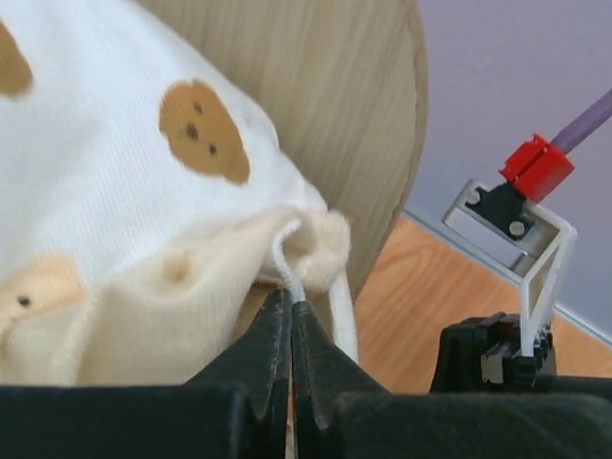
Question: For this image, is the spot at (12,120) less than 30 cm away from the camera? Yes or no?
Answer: yes

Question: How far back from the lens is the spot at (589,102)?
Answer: 45.4 cm from the camera.

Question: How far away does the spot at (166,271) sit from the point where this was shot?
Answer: I'd say 14.1 cm.

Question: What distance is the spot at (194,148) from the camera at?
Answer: That's 16.3 cm.

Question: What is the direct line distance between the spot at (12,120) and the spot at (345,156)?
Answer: That's roughly 13.9 cm.

